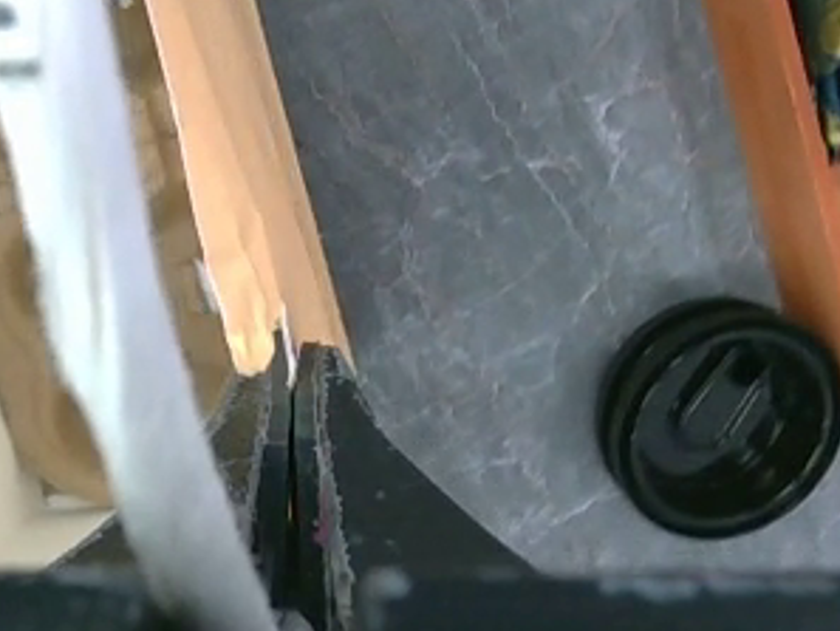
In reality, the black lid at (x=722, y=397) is 8.6 cm wide.
